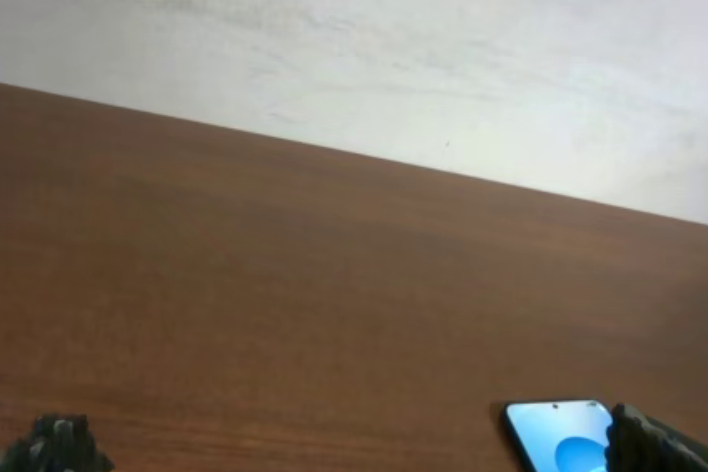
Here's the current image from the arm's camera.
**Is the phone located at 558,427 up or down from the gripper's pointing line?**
down

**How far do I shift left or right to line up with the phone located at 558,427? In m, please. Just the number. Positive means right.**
0.122

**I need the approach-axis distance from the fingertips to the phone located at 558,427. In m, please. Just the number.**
0.175

